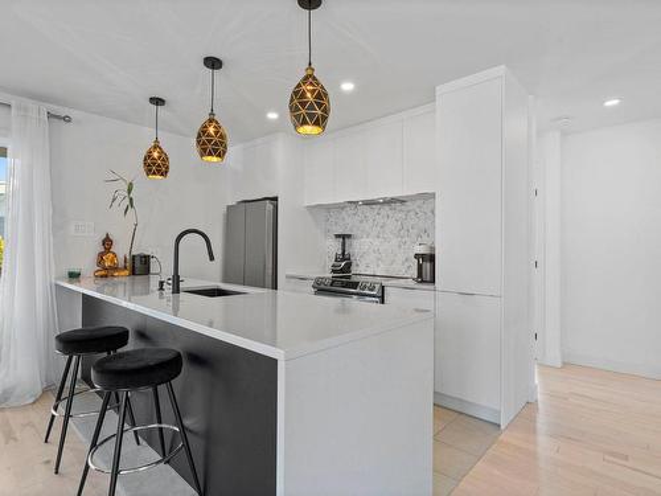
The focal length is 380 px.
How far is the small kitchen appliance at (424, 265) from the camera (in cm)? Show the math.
Edge pixels: (424, 243), (424, 283)
Actual size ≈ 33.1 cm
Size in pixels = 283 − 243 = 40 px
Depth = focal length × actual size ÷ size in pixels = 380 × 33.1 ÷ 40 = 314.4 cm
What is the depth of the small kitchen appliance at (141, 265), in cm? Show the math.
Edge pixels: (141, 253), (141, 275)
Actual size ≈ 21.7 cm
Size in pixels = 275 − 253 = 22 px
Depth = focal length × actual size ÷ size in pixels = 380 × 21.7 ÷ 22 = 374.8 cm
